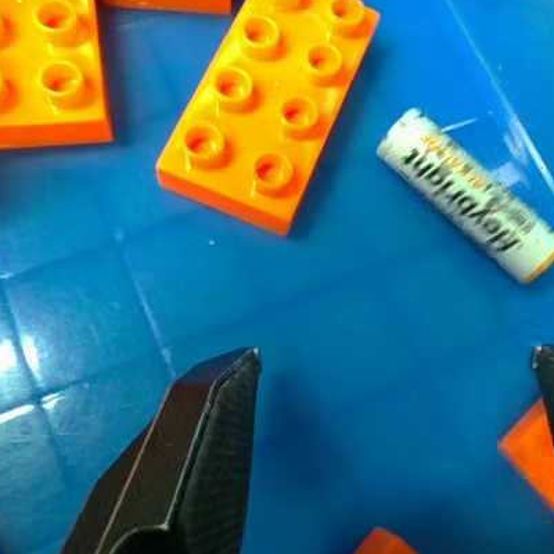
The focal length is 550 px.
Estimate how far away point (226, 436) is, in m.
0.076
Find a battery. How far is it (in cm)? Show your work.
Location: (470, 195)
Endpoints: (392, 125), (548, 266)
Span in pixels = √((548 − 392)² + (266 − 125)²) = 210 px
Actual span ≈ 4.7 cm
Depth = focal length × actual span / span in pixels = 550 × 4.7 / 210 = 12.3 cm
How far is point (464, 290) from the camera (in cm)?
12.7
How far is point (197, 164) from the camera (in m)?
0.114
